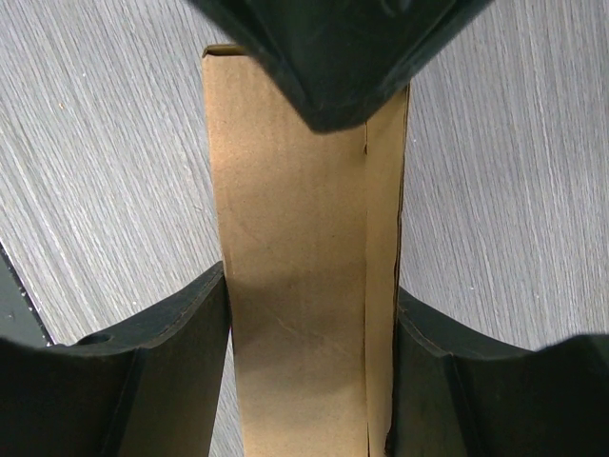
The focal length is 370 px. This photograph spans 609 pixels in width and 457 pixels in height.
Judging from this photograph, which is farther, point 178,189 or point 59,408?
point 178,189

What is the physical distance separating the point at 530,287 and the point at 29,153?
320 mm

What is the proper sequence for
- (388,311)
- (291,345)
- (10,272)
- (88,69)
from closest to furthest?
(388,311) → (291,345) → (88,69) → (10,272)

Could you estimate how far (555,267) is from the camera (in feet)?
0.817

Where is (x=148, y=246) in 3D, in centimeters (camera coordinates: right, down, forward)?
(-9.4, 1.1, 22.3)

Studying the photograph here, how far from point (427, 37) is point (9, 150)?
23.4cm

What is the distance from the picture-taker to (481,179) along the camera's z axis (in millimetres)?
230

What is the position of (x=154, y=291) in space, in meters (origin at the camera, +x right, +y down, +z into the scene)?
(-0.094, 0.039, 0.230)

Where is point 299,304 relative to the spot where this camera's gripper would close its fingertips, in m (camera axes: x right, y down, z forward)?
(0.001, 0.007, -0.024)

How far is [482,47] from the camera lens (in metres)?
0.211

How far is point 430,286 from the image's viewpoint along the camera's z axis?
245mm

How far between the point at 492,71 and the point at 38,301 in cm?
30.4

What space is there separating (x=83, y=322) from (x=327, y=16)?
9.62 inches

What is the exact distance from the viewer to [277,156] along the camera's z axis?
4.39 inches

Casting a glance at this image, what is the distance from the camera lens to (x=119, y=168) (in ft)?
0.692

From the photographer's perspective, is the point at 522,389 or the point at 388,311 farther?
the point at 388,311

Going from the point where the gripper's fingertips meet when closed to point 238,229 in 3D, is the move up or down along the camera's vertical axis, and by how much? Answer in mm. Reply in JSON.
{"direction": "up", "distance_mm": 17}

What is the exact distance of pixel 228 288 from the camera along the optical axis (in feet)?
0.408

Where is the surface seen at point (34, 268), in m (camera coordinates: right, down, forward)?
(-0.162, 0.024, 0.221)

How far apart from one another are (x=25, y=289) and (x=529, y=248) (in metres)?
0.320

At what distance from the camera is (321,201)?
0.115 m

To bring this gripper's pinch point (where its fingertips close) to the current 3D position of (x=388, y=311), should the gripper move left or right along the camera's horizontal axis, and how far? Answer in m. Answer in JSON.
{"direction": "right", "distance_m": 0.026}

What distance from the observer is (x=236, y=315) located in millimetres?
127

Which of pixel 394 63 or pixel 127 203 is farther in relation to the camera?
pixel 127 203

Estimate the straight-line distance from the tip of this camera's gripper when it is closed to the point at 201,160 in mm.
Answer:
103

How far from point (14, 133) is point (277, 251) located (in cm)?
18.1

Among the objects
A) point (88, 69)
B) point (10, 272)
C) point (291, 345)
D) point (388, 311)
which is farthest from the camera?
point (10, 272)
